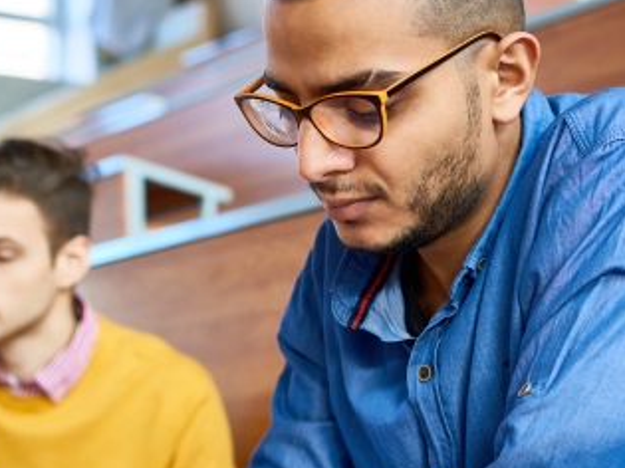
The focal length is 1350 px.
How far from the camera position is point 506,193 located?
3.10 feet

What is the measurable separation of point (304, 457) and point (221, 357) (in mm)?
709

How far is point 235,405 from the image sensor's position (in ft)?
5.53

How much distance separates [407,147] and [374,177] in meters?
0.03

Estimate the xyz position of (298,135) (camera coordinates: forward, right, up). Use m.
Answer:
(0.90, -0.01, 0.07)

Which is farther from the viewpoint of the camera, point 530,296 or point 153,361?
point 153,361

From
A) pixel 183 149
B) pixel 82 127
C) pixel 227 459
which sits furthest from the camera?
pixel 82 127

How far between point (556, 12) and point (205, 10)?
5125mm

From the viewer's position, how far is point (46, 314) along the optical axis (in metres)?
1.77

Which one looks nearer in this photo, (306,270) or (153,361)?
(306,270)

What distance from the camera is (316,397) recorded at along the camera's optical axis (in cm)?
103

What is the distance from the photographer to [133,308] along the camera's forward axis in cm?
190

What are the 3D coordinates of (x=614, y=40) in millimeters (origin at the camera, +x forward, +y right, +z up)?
(1693, 375, 240)

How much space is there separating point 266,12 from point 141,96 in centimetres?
374

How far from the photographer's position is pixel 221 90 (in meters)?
2.47

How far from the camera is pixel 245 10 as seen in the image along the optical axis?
273 inches

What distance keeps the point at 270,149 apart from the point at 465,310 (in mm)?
1417

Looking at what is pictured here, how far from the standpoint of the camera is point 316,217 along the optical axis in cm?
152

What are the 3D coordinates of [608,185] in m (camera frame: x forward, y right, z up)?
(0.82, 0.18, 0.03)

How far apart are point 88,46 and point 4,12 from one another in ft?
1.51

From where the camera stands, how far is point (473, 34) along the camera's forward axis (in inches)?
35.7

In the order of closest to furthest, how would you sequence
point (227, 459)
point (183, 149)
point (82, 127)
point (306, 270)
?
1. point (306, 270)
2. point (227, 459)
3. point (183, 149)
4. point (82, 127)

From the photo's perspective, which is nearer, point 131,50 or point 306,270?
point 306,270
